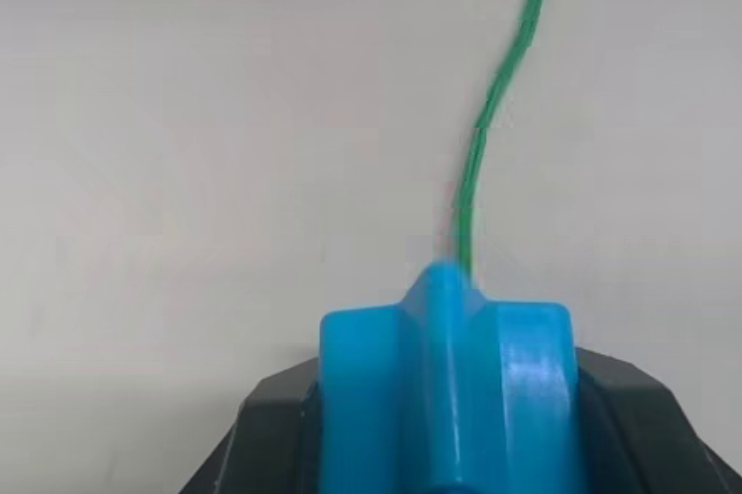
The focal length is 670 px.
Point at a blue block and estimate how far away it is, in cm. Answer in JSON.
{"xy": [451, 442], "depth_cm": 7.0}
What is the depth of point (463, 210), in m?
0.12
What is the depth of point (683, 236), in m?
0.11
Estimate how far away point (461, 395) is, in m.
0.07
